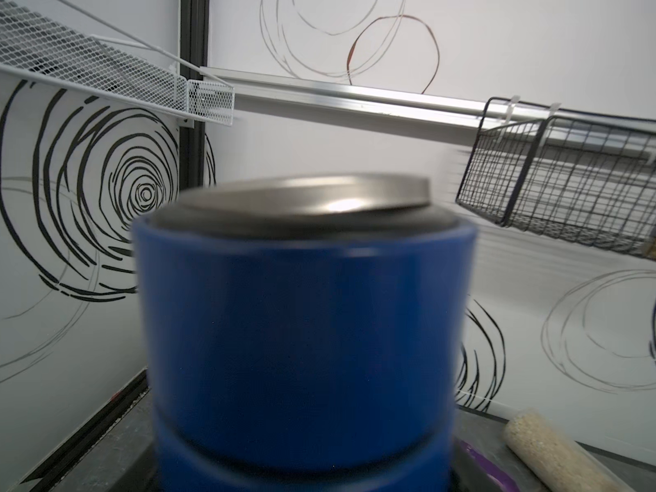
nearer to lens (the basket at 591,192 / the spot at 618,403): The basket at 591,192
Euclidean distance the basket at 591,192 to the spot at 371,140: 11.4 in
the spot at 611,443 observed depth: 19.4 in
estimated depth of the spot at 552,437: 15.2 in
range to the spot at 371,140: 16.8 in
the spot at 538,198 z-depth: 16.0 in
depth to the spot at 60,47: 8.1 in
